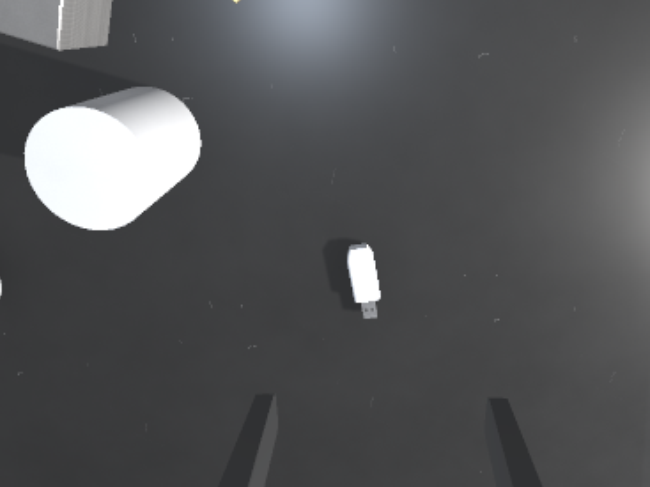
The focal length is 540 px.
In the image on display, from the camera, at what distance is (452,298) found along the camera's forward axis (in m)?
0.319

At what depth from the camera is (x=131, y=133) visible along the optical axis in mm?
226

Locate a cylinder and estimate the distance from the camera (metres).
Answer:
(110, 156), 0.231 metres

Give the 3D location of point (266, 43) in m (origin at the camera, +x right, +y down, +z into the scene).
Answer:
(-0.029, -0.100, 0.273)

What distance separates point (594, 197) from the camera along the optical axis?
288 millimetres

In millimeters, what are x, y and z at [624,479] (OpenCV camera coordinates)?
(206, 162, 362)

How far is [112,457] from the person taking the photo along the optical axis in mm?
389

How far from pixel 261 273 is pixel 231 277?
0.060 feet

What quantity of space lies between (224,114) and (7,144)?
12.0 cm

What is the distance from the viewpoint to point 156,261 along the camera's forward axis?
1.070ft

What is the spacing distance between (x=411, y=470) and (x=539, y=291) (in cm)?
15.7

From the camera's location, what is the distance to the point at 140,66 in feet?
0.930

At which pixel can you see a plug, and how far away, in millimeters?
[363,278], 308 millimeters

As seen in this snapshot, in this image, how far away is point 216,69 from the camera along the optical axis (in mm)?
281

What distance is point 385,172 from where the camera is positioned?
0.963 ft
